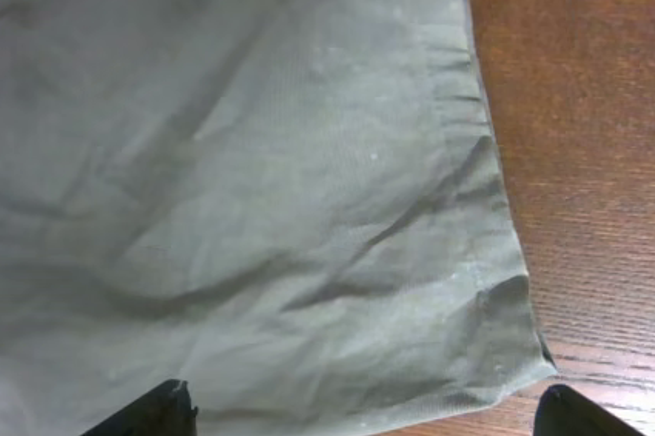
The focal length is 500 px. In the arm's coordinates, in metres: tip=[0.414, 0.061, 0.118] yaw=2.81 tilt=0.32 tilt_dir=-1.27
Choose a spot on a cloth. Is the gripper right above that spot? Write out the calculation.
Cloth: pixel (191, 202)
Spot straight below the gripper: (422, 256)
Gap right in the picture ≈ -0.110 m
Gap up in the picture ≈ 0.020 m
Picture right, in the arm's axes = (cos(yaw), sin(yaw)) = (cos(2.81), sin(2.81)) = (-0.946, 0.326)
Picture up, in the arm's axes = (-sin(yaw), cos(yaw)) = (-0.326, -0.946)
Move = gap right * picture right + gap up * picture up = -0.110 * (-0.946, 0.326) + 0.020 * (-0.326, -0.946) = (0.098, -0.055) m
Target = tip + move = (0.414, 0.061) + (0.098, -0.055) = (0.512, 0.006) m
Length of the move = sqrt(0.098^2 + (-0.055)^2) = 0.112 m
Lined up (within 0.02 m)? 0.112 >= 0.02, so no
